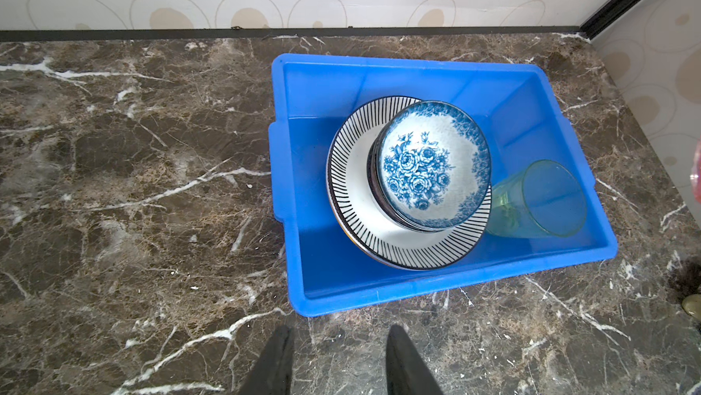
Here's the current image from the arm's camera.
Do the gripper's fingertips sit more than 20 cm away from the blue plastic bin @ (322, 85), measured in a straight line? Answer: Yep.
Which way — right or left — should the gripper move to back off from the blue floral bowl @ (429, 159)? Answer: left
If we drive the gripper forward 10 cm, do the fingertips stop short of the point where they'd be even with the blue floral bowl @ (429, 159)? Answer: Yep.
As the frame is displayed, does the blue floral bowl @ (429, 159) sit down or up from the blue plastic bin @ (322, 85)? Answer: down
